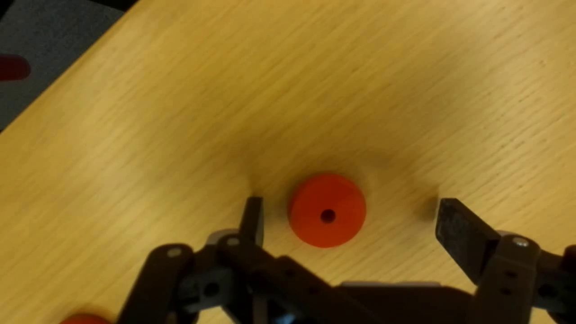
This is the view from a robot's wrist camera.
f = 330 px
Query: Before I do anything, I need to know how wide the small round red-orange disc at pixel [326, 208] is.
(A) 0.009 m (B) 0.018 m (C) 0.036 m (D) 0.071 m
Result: C
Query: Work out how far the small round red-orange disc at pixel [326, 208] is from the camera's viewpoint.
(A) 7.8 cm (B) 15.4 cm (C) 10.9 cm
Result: B
